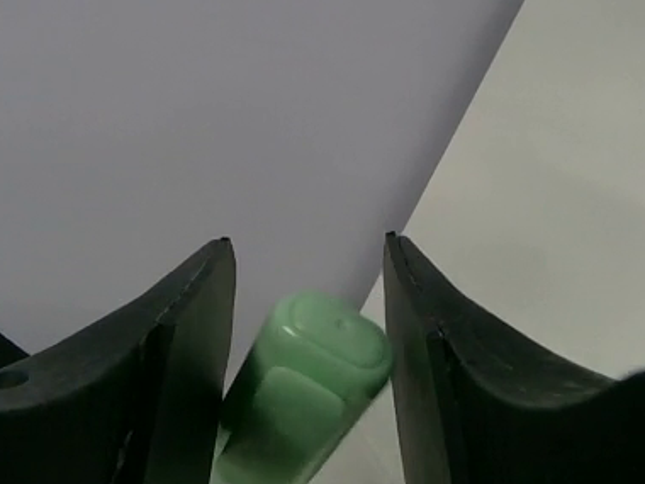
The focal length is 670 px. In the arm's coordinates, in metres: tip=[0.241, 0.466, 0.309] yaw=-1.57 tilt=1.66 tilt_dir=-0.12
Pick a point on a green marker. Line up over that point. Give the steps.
Green marker: pixel (316, 367)
Where the gripper would land: right of the image
Gap right in the image ≈ 0.016 m (measured in the arm's xy plane; from this camera angle, the point appears left of the landing spot)
Gap up in the image ≈ -0.039 m
Image right, in the arm's axes = (cos(yaw), sin(yaw)) = (cos(-1.57), sin(-1.57)) = (0.001, -1.000)
Image up, in the arm's axes = (-sin(yaw), cos(yaw)) = (1.000, 0.001)
Move = gap right × image right + gap up × image up = 0.016 × (0.001, -1.000) + (-0.039) × (1.000, 0.001) = (-0.039, -0.016) m
New position = tip + move = (0.241, 0.466) + (-0.039, -0.016) = (0.202, 0.450) m
Distance to move = √((-0.039)² + (-0.016)²) = 0.042 m
Lined up to begin with (within 0.02 m)? 0.042 ≥ 0.02, so no
